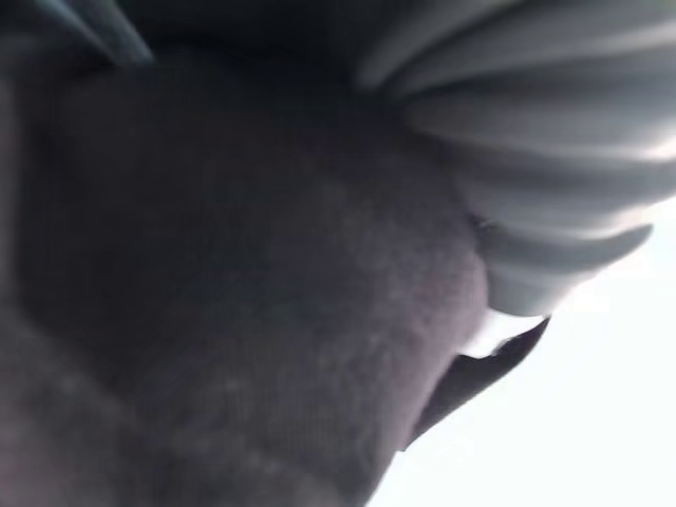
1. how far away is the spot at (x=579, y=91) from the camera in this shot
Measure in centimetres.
7.6 cm
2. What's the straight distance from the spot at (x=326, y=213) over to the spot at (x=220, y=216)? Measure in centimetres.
2.1 cm
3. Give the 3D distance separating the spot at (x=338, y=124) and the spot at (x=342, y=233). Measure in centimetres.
2.6 cm
